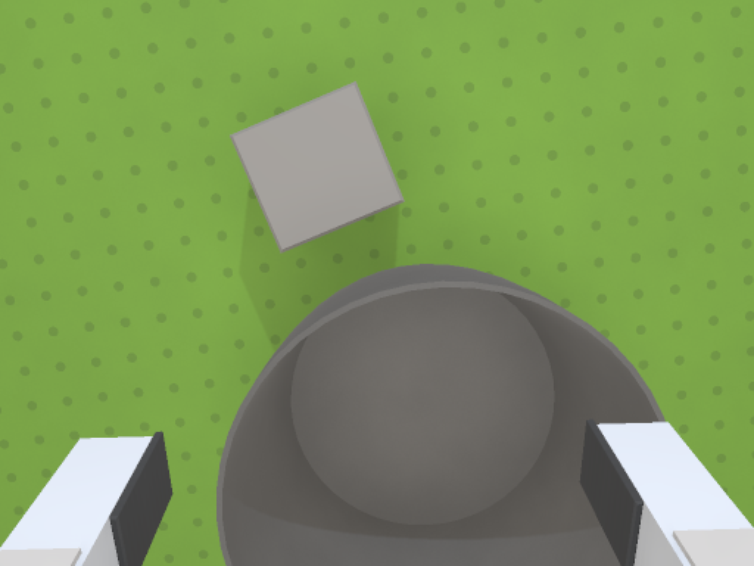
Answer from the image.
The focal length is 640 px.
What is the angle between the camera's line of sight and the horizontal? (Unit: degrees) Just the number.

82

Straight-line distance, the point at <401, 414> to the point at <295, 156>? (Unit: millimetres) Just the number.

117

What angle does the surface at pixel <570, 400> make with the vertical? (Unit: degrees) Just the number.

8

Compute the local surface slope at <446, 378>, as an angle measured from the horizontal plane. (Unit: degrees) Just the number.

0

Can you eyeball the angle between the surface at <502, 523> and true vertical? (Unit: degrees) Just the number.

8

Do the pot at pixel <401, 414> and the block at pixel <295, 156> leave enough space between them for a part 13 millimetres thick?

yes

